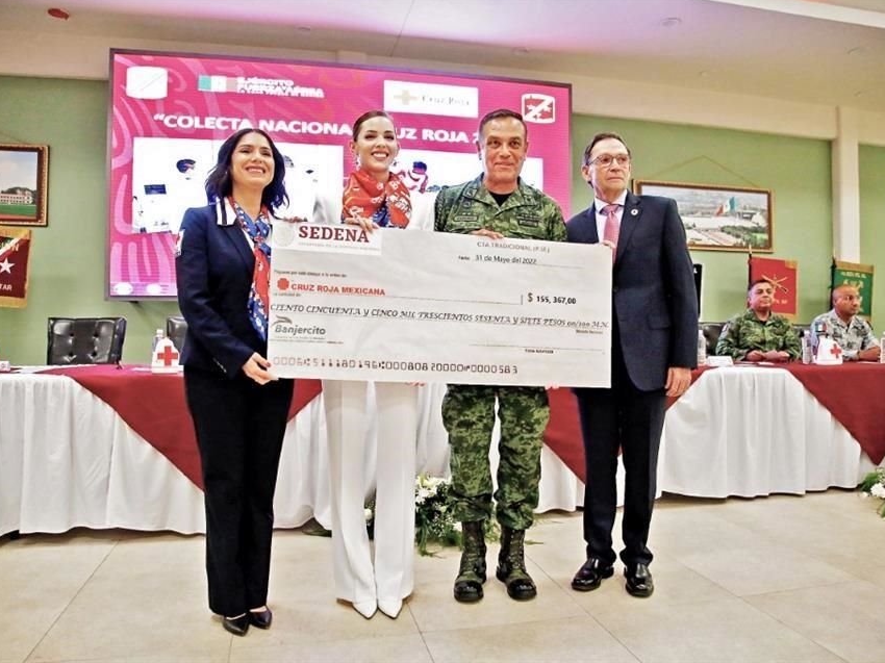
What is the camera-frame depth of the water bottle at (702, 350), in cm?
320.3
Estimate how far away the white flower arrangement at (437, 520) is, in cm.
247.5
